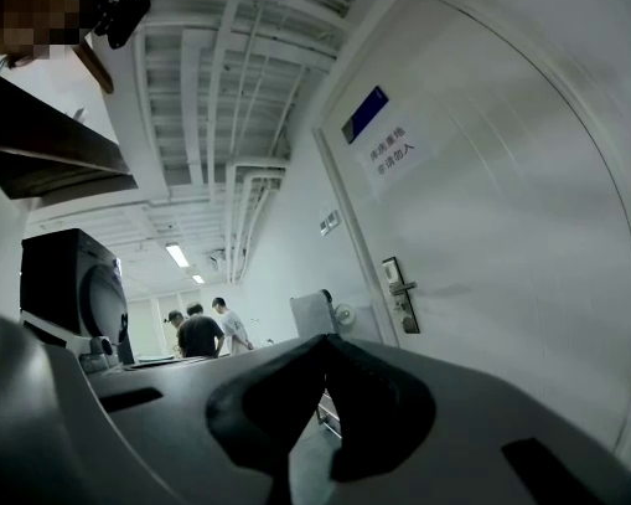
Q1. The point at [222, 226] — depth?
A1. 275.7 centimeters

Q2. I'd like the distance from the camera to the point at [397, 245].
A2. 70.2 centimeters

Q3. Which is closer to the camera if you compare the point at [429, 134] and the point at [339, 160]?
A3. The point at [429, 134]

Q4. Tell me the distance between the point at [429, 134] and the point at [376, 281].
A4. 64.4 centimeters

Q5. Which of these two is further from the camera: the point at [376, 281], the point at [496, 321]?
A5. The point at [376, 281]

